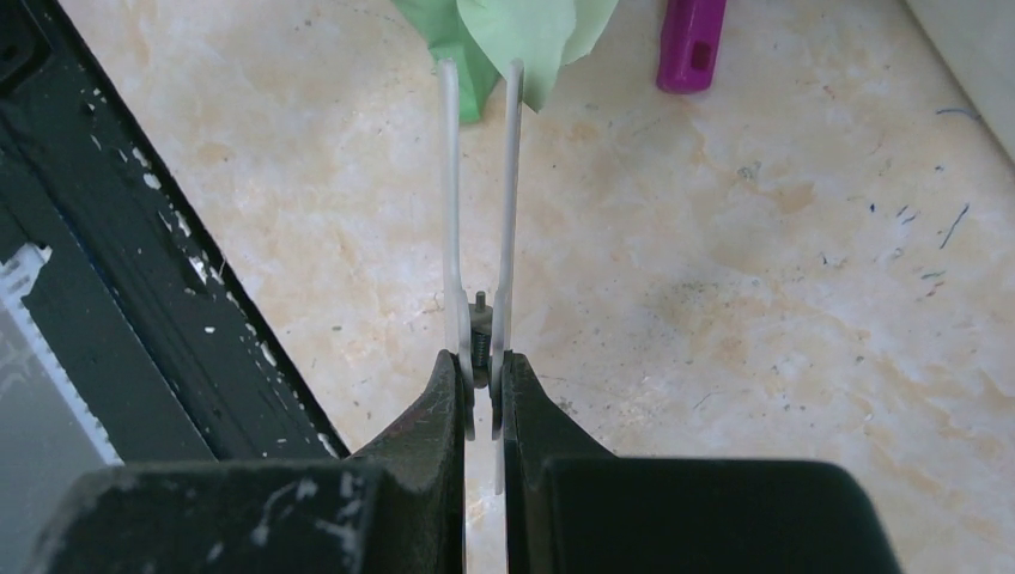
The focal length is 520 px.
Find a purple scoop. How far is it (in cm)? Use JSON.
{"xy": [692, 24], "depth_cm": 23.9}
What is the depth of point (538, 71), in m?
0.160
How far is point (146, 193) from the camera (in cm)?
30.5
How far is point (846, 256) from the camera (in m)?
0.260
